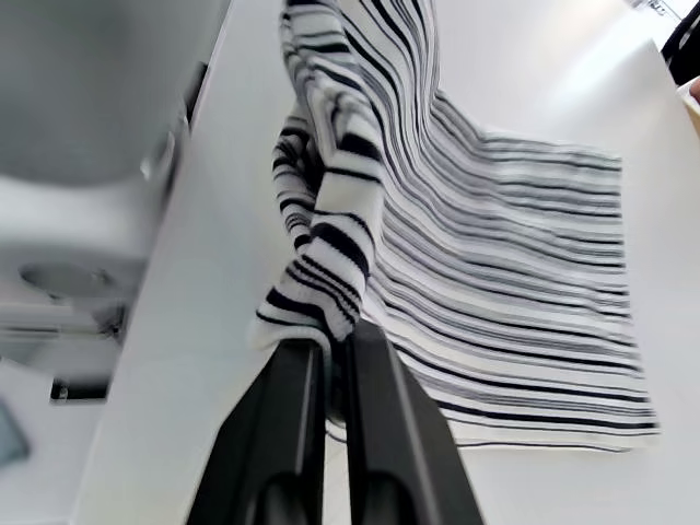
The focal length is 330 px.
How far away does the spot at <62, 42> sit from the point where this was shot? 8 cm.
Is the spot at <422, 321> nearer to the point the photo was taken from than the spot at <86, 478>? Nope.
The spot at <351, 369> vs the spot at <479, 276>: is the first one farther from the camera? Nope.
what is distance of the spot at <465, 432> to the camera 17 cm.
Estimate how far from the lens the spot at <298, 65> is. 10 cm.
